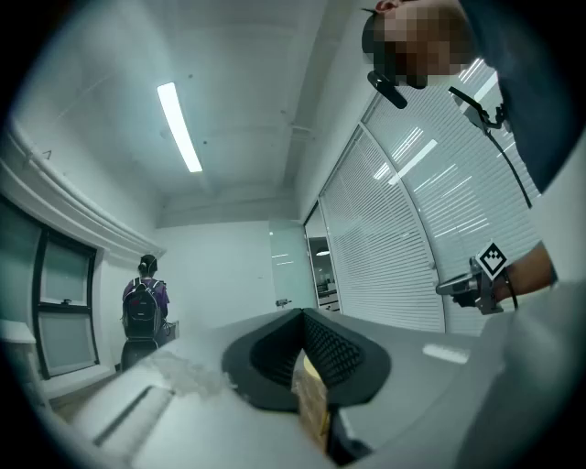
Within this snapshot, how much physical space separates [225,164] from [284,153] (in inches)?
43.78

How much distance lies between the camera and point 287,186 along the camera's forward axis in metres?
3.13

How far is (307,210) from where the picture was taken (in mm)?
2321

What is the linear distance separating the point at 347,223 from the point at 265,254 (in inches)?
63.91

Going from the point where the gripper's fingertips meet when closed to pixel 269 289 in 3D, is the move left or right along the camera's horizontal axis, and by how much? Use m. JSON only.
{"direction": "left", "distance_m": 0.446}

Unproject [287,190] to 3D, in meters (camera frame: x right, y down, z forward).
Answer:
(-0.156, -1.040, 3.093)

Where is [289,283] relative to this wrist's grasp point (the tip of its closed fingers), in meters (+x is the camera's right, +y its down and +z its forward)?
(-0.081, 0.658, 1.886)

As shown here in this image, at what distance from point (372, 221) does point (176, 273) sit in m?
3.08

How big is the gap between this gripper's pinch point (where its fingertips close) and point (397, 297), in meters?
1.06

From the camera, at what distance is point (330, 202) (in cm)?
165.7

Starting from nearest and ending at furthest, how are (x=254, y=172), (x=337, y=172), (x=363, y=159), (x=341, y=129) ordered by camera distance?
1. (x=363, y=159)
2. (x=341, y=129)
3. (x=337, y=172)
4. (x=254, y=172)

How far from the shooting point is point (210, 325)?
1877 millimetres

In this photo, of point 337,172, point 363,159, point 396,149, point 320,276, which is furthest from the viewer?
point 320,276

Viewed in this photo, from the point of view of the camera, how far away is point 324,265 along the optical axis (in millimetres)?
3821

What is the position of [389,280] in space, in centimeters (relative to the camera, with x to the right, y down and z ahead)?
(70.0, 33.1, 87.6)

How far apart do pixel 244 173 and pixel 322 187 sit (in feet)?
5.69

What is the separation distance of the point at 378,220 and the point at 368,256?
32.8 centimetres

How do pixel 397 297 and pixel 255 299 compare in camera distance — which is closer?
pixel 397 297

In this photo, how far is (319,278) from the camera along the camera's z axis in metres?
3.48

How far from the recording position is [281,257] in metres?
2.04

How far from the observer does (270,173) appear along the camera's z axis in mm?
2691

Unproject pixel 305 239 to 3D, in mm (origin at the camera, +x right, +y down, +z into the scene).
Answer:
(207, 70, 2661)

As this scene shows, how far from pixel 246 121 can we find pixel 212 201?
1759 mm

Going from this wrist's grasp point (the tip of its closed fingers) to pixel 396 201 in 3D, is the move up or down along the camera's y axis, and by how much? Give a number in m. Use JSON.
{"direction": "up", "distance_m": 0.284}

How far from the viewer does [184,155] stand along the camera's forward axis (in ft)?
4.23

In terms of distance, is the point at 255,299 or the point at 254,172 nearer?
the point at 255,299

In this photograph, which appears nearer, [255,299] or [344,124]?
[344,124]
